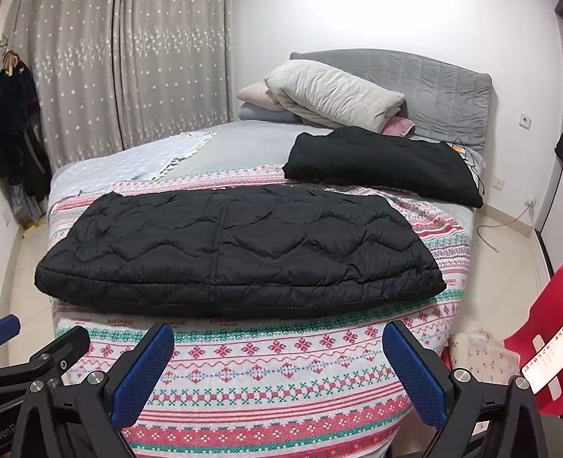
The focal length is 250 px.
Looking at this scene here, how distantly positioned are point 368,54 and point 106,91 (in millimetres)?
2217

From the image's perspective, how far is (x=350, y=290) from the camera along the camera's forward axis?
27.1 cm

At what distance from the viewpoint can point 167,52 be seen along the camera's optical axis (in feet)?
6.083

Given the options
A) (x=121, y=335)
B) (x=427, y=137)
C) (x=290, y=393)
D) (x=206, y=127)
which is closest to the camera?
(x=290, y=393)

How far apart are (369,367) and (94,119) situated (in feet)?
8.222

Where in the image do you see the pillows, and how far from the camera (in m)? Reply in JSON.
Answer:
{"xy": [335, 95], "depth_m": 1.383}

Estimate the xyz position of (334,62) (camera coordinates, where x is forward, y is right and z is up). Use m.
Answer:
(1.745, 0.436, 1.406)

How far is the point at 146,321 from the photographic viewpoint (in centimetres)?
25.5

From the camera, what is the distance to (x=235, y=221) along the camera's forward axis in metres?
0.347

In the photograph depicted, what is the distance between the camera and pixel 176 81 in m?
2.080

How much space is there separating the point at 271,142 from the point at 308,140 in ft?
1.381

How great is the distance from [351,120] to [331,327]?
54.54 inches

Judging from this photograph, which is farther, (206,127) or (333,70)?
(206,127)

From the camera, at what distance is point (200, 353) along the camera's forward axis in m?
0.223

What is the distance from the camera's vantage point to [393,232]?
34.3 centimetres

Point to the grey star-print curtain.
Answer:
[136,54]

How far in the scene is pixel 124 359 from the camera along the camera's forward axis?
7.0cm

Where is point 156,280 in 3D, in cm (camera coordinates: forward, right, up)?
(25.0, -13.8, -5.5)

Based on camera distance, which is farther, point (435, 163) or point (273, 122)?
point (273, 122)

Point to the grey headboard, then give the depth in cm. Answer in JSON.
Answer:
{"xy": [441, 83], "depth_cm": 126.5}
